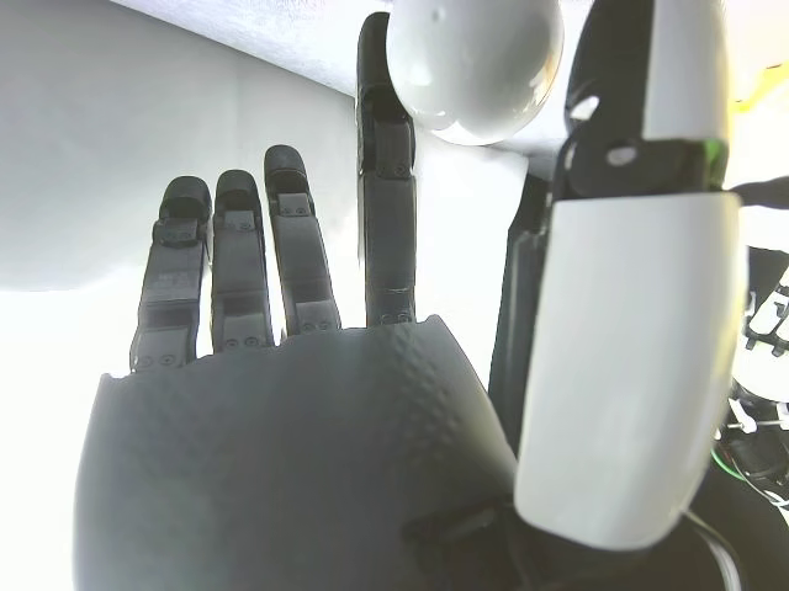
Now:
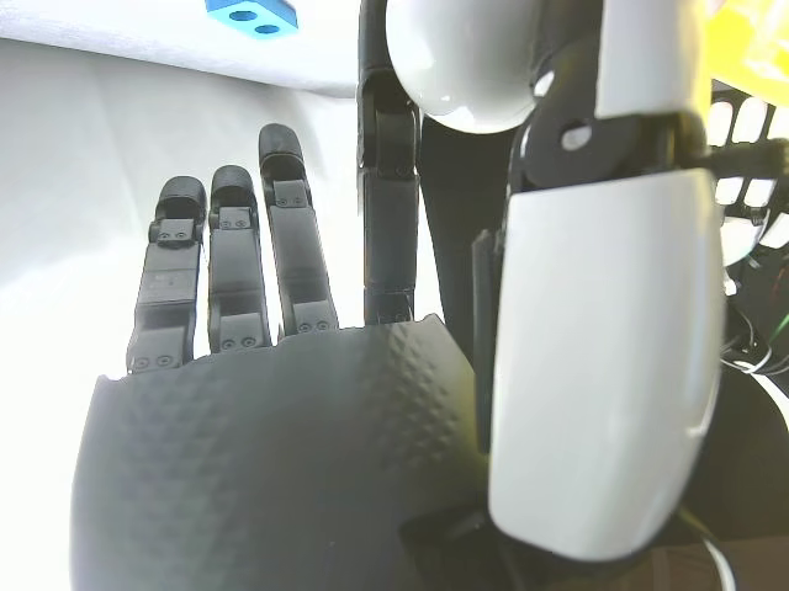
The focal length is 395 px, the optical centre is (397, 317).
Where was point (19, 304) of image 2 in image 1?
[113, 303]
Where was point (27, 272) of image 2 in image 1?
[131, 272]
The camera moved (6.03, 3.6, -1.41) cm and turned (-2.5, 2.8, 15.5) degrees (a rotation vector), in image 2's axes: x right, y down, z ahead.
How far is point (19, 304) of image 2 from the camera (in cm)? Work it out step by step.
Same point in image 1: (113, 303)
Lens distortion: too large to triangulate
Depth ≈ 22.9 cm
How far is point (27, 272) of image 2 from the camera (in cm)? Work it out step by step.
Same point in image 1: (131, 272)
Lens distortion: too large to triangulate
Depth ≈ 23.1 cm
